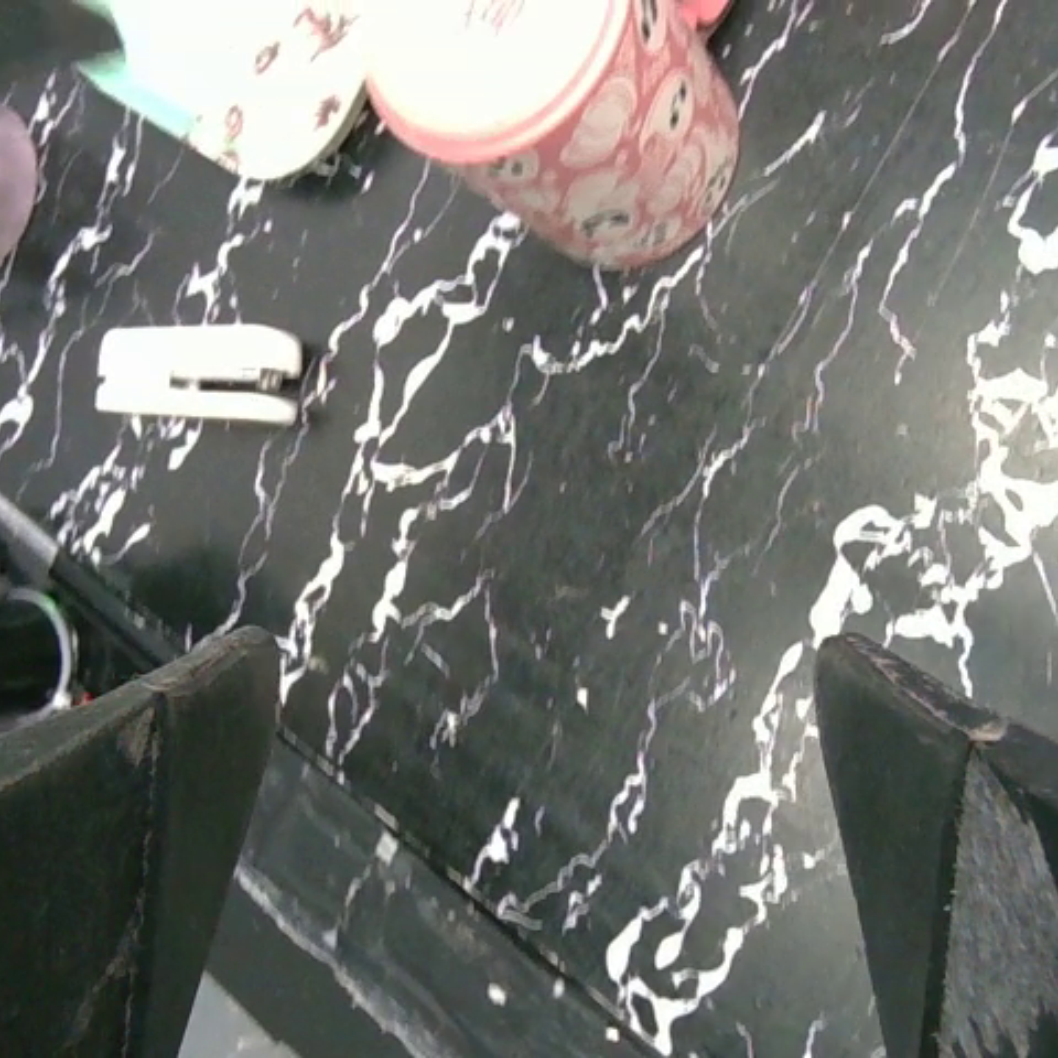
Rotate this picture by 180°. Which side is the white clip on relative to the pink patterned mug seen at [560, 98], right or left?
Right.

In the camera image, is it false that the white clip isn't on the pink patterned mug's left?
Yes.

